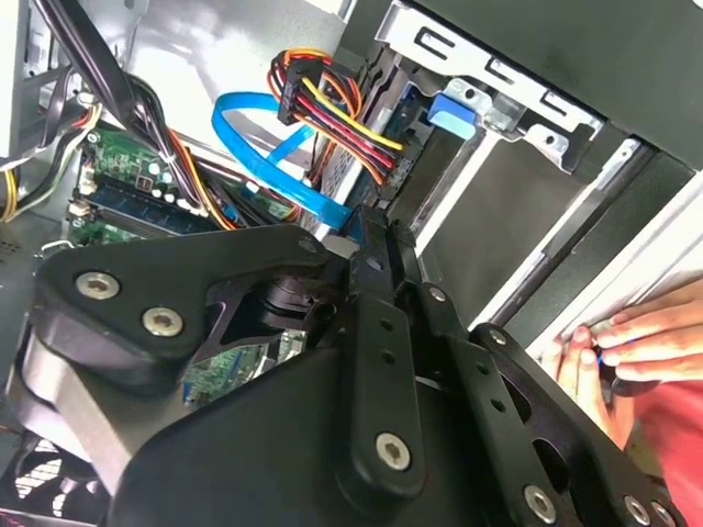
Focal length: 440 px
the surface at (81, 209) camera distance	30.3 cm
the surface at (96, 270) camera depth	7.6 cm
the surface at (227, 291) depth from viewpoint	9.4 cm
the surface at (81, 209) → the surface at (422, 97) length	26.1 cm
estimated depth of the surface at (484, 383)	9.0 cm
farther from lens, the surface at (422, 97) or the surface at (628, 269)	The surface at (628, 269)
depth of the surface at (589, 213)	16.4 cm
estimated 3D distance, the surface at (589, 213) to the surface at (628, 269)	28.5 cm
